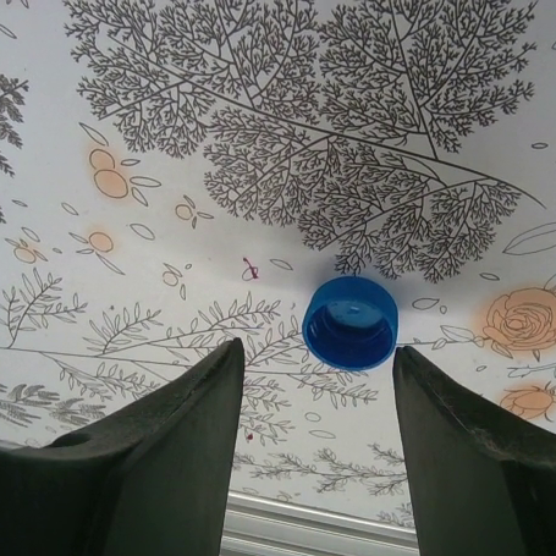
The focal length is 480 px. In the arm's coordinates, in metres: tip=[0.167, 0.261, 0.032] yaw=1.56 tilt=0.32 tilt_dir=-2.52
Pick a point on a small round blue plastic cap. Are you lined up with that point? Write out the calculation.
Small round blue plastic cap: at (350, 324)
Going straight down, the gripper lands at: (328, 319)
Error right in the image ≈ 0.007 m
Error up in the image ≈ -0.004 m
Image right, in the arm's axes = (cos(yaw), sin(yaw)) = (cos(1.56), sin(1.56)) = (0.011, 1.000)
Image up, in the arm's axes = (-sin(yaw), cos(yaw)) = (-1.000, 0.011)
Move = error right * image right + error up * image up = 0.007 * (0.011, 1.000) + (-0.004) * (-1.000, 0.011) = (0.004, 0.007) m
Target = tip + move = (0.167, 0.261) + (0.004, 0.007) = (0.171, 0.268) m
Length of the move = sqrt(0.004^2 + 0.007^2) = 0.008 m
Lined up (within 0.02 m)? 0.008 < 0.02, so yes
